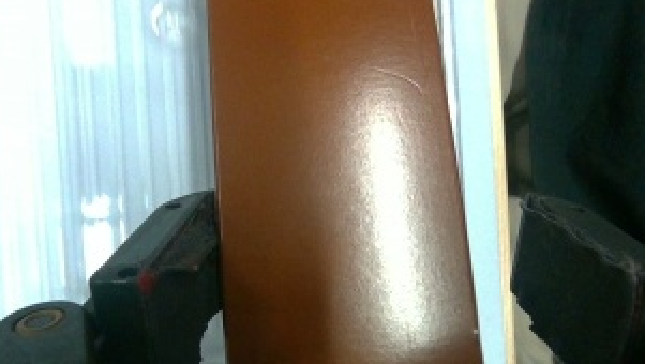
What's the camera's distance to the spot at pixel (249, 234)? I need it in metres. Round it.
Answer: 0.09 m.
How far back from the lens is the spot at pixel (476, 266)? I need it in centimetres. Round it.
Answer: 18 cm.
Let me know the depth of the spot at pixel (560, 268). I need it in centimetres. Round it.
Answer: 9 cm.
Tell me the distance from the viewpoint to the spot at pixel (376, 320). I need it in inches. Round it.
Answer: 3 in.
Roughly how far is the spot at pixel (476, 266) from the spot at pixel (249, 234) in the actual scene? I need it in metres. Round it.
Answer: 0.12 m.
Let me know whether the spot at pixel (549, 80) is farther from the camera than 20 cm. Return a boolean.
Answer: True
